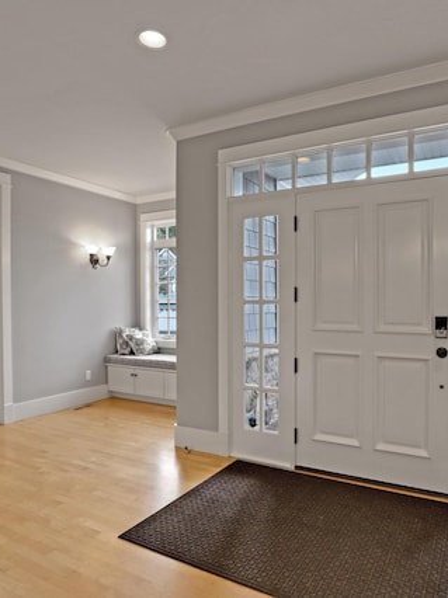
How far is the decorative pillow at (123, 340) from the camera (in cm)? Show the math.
Edges: (124, 326), (124, 355)
Actual span ≈ 37.6 cm
Span in pixels = 355 − 326 = 29 px
Focal length ≈ 420 px
Distance from the camera = focal length × actual span ÷ span in pixels = 420 × 37.6 ÷ 29 = 544.6 cm
